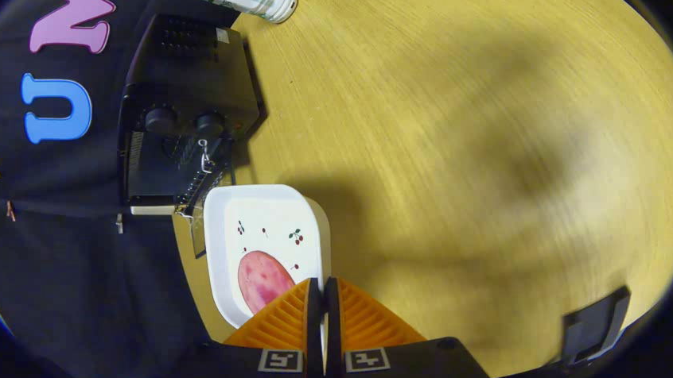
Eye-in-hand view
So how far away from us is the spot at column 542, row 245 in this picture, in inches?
It's 5.4 in away.

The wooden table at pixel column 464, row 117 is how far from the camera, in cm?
It's about 17.0 cm away.

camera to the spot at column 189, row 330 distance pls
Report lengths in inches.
Estimated at 31.1 in.

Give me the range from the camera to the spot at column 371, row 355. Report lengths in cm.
Roughly 6.8 cm.

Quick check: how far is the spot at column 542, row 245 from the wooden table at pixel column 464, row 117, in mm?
About 124 mm.

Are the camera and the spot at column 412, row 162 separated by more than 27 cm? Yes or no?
No.

